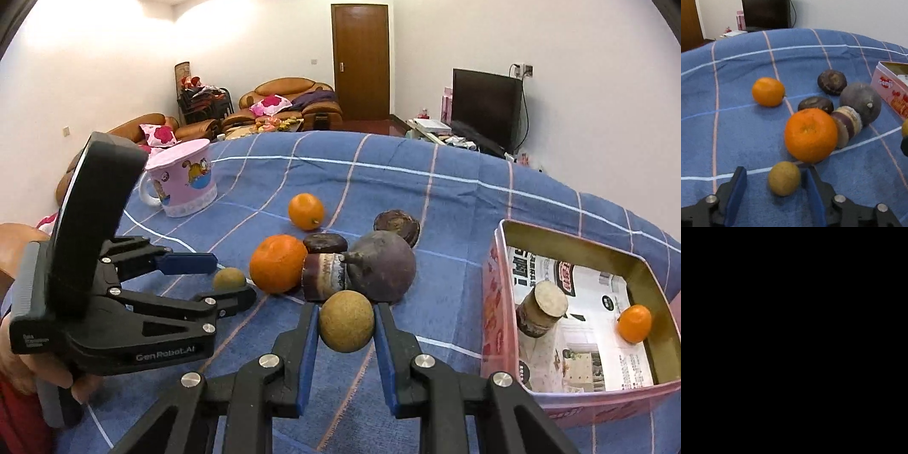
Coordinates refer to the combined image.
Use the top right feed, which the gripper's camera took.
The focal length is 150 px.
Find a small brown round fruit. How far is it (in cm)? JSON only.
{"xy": [784, 178], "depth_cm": 10.4}
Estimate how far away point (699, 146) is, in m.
0.147
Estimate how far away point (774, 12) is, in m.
1.170
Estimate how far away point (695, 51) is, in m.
0.205
